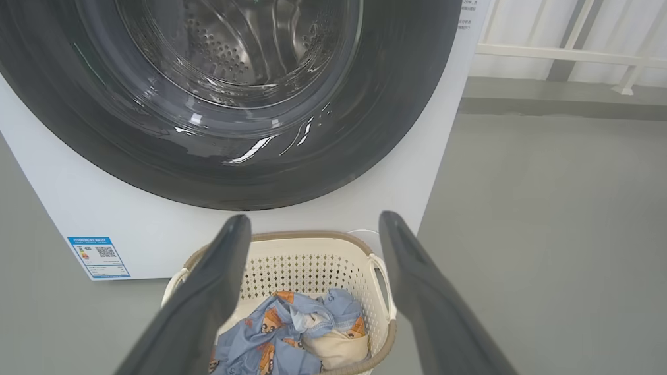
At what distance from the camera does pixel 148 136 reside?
37.4 cm

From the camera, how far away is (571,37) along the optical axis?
1.222m

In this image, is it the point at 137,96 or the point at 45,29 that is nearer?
the point at 45,29

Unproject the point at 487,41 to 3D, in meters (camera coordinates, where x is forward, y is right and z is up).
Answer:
(1.199, 0.581, 0.549)

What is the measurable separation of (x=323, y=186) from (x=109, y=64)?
11.22 inches

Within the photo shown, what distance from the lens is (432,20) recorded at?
0.317m

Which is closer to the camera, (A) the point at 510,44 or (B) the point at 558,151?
(B) the point at 558,151

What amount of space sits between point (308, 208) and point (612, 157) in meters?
1.087

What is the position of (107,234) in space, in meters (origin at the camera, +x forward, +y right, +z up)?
(0.482, -0.341, -0.073)

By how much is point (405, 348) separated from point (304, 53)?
46.2cm

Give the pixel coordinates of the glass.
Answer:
(232,40)

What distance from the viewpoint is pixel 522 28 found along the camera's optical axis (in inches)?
46.72

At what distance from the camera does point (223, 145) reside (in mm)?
402

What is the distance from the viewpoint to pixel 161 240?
504 millimetres

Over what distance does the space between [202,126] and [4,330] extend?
1.538 feet

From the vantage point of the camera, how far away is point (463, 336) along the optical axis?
69mm

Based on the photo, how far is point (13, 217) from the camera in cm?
66.2

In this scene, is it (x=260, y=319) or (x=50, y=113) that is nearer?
(x=50, y=113)
